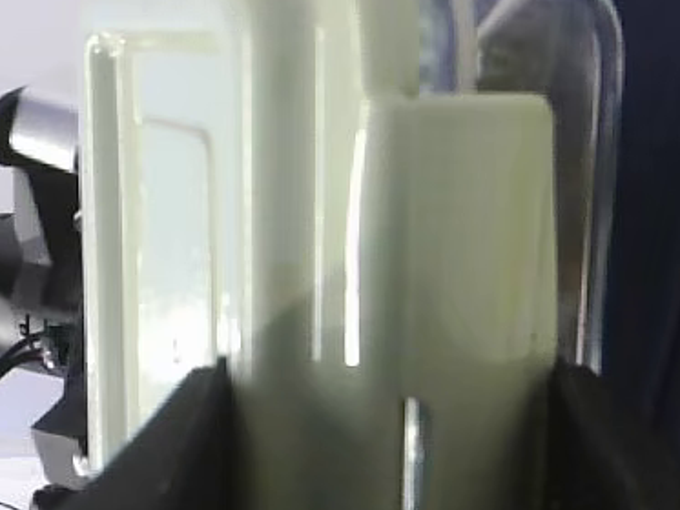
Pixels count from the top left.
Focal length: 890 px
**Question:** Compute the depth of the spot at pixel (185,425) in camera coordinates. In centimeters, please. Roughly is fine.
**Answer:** Its depth is about 10cm.

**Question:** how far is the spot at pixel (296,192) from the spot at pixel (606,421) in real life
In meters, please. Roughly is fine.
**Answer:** Best guess: 0.04m.

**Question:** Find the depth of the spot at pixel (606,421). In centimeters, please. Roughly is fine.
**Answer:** It's roughly 10cm from the lens.

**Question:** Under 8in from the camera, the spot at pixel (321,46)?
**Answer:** Yep

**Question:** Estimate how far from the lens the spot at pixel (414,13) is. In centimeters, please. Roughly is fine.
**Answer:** 10cm.

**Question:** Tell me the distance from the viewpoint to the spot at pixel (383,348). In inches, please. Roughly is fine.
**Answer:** 4in from the camera.

